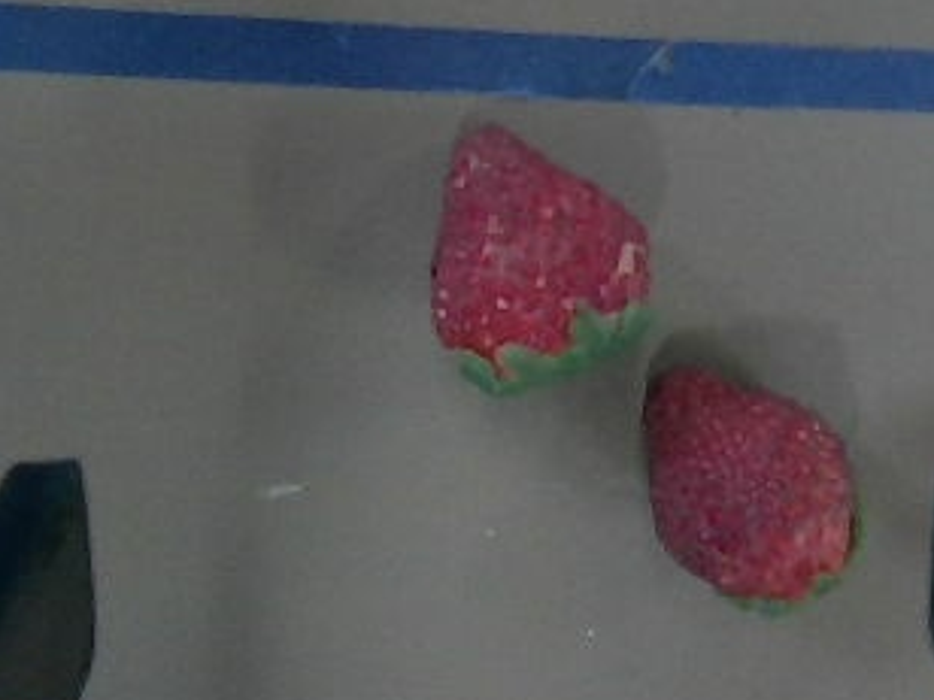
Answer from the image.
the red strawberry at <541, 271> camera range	0.188 m.
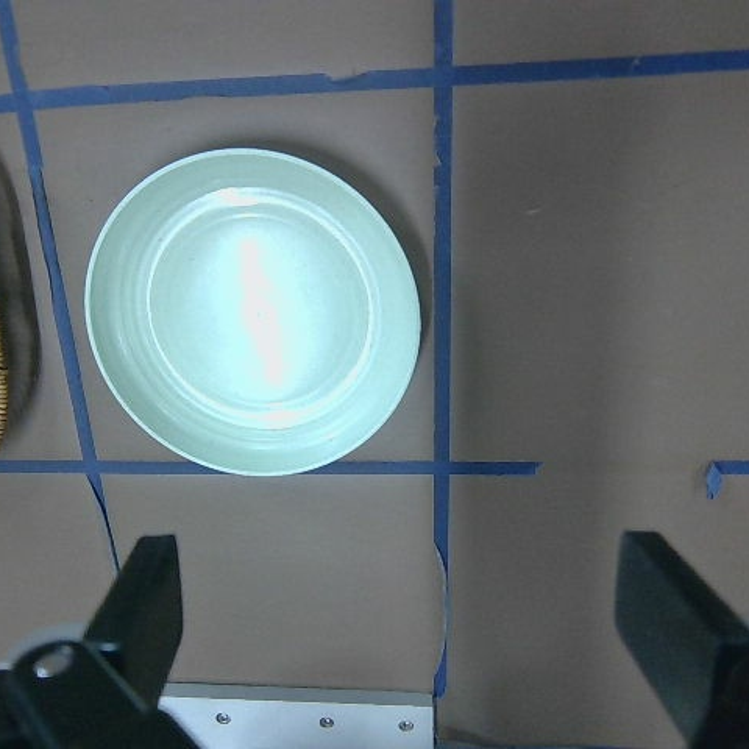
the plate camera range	0.437 m.
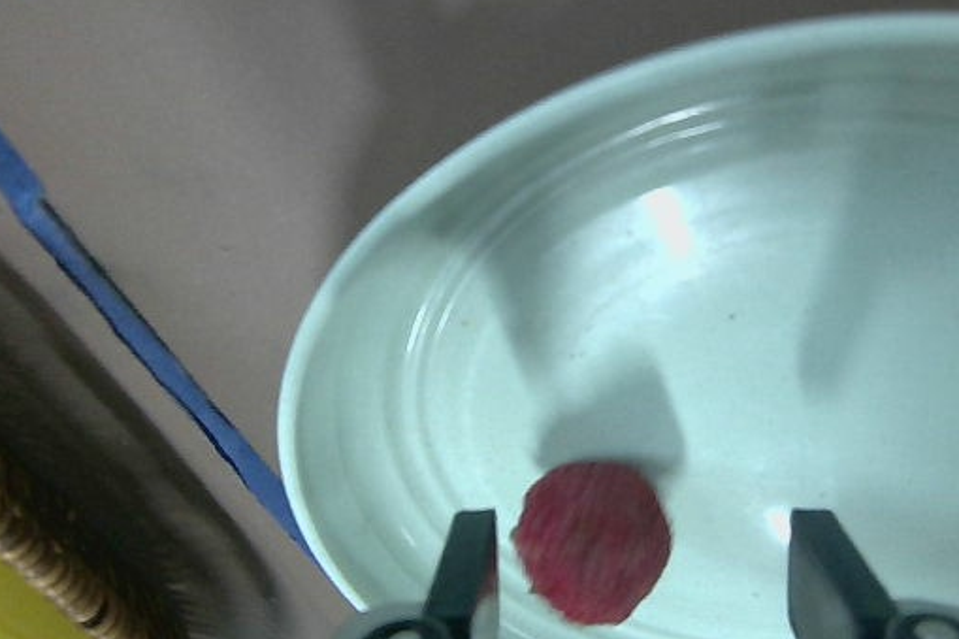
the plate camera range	0.139 m.
